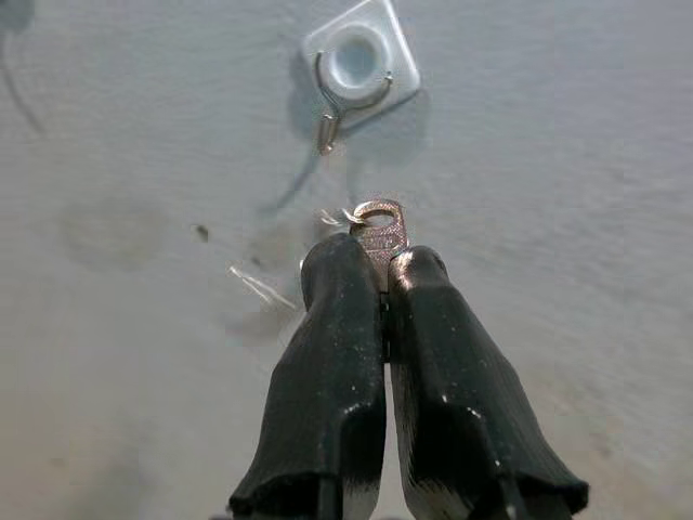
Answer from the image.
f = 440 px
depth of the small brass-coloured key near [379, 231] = 11.5 cm.
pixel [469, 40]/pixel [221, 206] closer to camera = Pixel [469, 40].
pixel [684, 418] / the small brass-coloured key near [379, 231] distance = 14.3 cm.
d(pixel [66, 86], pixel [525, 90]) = 22.0 cm.
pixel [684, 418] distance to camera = 16.3 cm.
